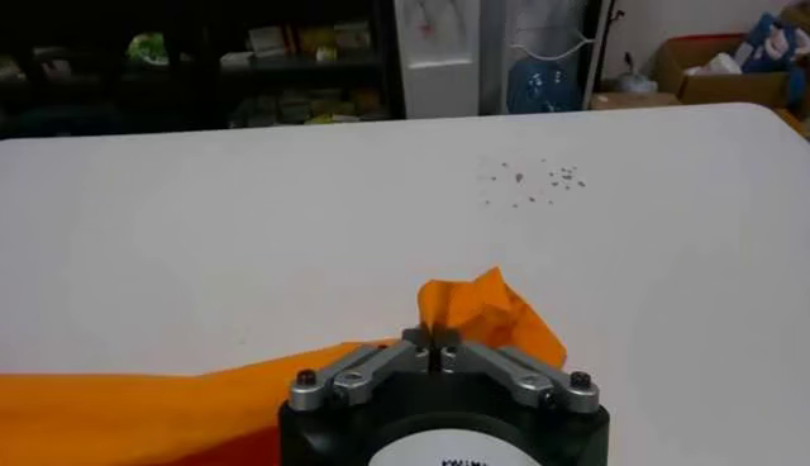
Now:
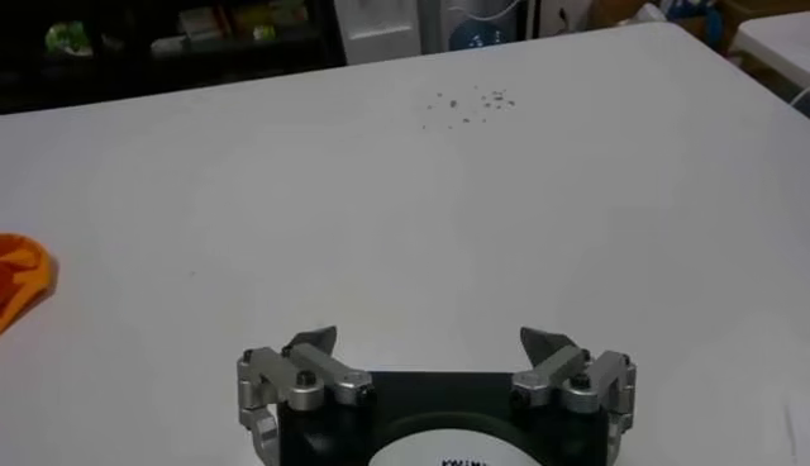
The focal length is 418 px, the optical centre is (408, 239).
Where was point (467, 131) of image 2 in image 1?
[530, 211]
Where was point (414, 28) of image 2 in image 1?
[474, 62]
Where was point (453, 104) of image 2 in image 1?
[519, 178]
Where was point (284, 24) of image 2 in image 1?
[346, 48]
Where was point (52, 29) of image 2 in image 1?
[135, 39]
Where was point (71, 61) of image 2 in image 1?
[148, 69]
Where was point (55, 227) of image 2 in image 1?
[117, 265]
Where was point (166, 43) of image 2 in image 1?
[234, 57]
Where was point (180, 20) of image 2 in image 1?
[249, 37]
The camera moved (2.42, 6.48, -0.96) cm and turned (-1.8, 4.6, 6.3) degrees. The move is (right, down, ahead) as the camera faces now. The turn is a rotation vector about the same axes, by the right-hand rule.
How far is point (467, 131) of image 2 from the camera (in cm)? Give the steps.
Same point in image 1: (530, 211)
Lens distortion: small
Corrected for the turn = (530, 211) rotated by (1.8, -4.6, -6.3) degrees = (490, 187)
Parallax in y = 187 − 131 = 56 px
Pixels from centre = 187 − 239 = -52 px
Depth = (focal length × move down − pixels from centre × move ahead) ÷ parallax = (418 × 6.48 − (-52) × (-0.96)) ÷ 56 = (2708.64 − 49.92) ÷ 56 = 2658.72 ÷ 56 = 47.5 cm
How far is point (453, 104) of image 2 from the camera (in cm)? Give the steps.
Same point in image 1: (519, 178)
Lens distortion: small
Corrected for the turn = (519, 178) rotated by (1.8, -4.6, -6.3) degrees = (476, 156)
Parallax in y = 156 − 104 = 52 px
Pixels from centre = 156 − 239 = -83 px
Depth = (focal length × move down − pixels from centre × move ahead) ÷ parallax = (418 × 6.48 − (-83) × (-0.96)) ÷ 52 = (2708.64 − 79.68) ÷ 52 = 2628.96 ÷ 52 = 50.6 cm
